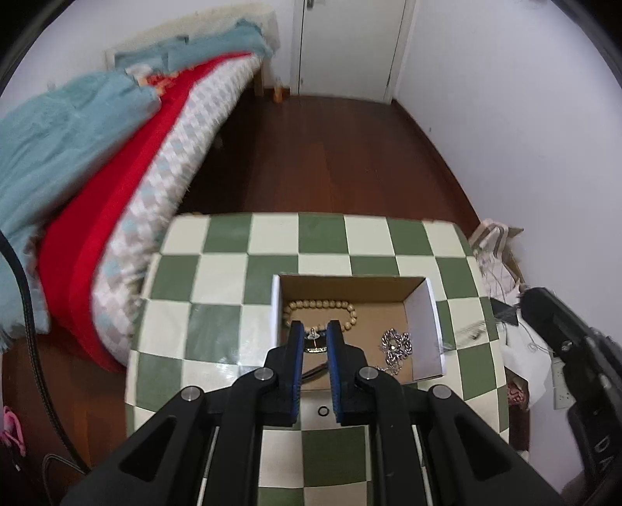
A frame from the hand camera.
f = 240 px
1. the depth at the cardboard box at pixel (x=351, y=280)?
10.6 inches
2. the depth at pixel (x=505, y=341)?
21.1 inches
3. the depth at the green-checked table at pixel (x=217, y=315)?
11.7 inches
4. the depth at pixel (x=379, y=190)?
44.2 inches
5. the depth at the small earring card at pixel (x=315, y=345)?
11.2 inches
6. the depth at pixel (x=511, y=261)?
28.0 inches
